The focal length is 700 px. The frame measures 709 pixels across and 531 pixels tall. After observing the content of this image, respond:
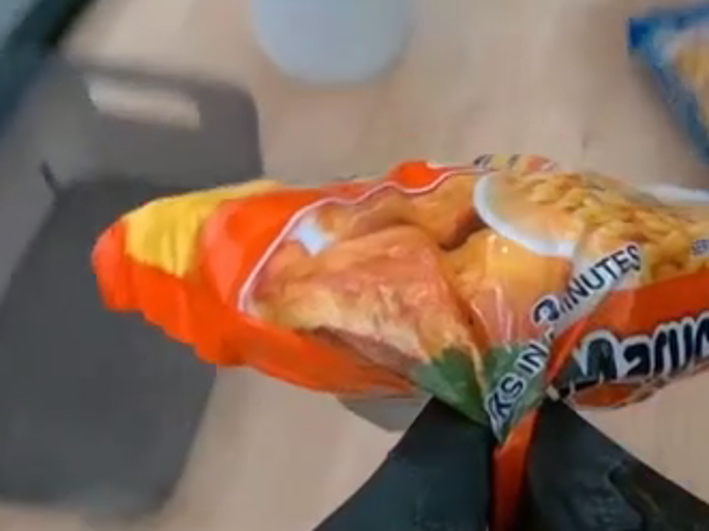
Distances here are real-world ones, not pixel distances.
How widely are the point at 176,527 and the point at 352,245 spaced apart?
0.792 feet

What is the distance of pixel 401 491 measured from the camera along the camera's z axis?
6.7 centimetres

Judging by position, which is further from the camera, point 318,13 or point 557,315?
point 318,13

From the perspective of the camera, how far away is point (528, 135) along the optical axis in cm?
40.2

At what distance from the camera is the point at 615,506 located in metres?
0.061

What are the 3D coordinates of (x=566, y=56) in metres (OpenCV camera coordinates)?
(0.135, -0.132, 0.432)

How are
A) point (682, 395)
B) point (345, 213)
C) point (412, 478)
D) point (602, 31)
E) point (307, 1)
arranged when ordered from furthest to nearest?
1. point (602, 31)
2. point (307, 1)
3. point (682, 395)
4. point (345, 213)
5. point (412, 478)

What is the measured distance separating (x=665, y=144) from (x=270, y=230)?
34.6 cm

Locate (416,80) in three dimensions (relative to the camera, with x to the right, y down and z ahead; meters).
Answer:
(0.039, -0.114, 0.431)

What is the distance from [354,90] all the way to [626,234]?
352 mm

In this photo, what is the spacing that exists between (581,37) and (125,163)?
290 mm

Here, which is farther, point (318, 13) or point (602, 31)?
point (602, 31)

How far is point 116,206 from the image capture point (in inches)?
15.53

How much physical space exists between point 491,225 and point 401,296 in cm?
1.7

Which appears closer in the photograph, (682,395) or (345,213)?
(345,213)

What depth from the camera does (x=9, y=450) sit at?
0.328m

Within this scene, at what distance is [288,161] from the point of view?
1.330 ft

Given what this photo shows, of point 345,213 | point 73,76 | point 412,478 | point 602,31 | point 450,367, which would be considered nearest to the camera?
point 412,478

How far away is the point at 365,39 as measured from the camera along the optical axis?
0.419m

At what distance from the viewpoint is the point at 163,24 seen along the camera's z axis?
0.470 meters

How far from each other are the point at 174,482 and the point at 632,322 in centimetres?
26.5

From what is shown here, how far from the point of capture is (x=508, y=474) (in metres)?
0.082

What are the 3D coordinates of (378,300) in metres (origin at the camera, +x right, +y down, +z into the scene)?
(0.004, 0.005, 0.099)
